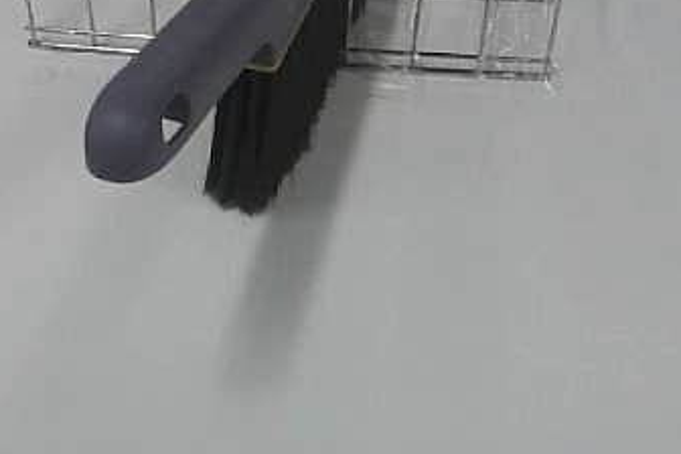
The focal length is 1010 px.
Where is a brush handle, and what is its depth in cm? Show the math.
Location: (242, 21)
Edge pixels: (182, 8), (242, 68)
Span in pixels = √((242 − 182)² + (68 − 8)²) = 85 px
Physical span ≈ 3.0 cm
Depth = focal length × physical span / span in pixels = 1010 × 3.0 / 85 = 35.6 cm
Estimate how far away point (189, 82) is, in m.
0.345
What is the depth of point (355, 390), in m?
0.431
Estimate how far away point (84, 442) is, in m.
0.419
